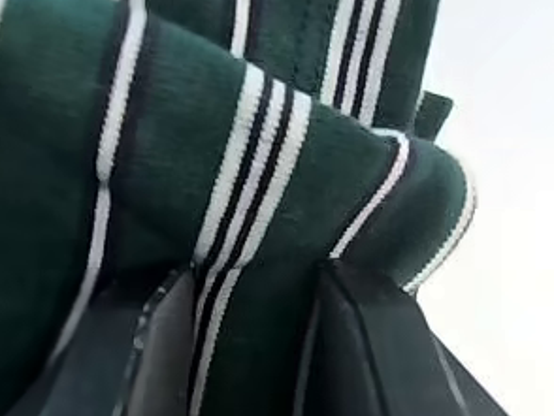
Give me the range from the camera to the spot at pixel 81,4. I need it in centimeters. About 8 centimeters
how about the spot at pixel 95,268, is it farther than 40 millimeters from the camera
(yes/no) Yes
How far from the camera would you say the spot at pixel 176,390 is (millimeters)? About 76 millimeters
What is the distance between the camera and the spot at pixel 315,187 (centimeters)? About 9 centimeters
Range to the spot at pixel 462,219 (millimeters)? About 97 millimeters
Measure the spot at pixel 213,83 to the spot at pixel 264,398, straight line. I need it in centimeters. About 5 centimeters
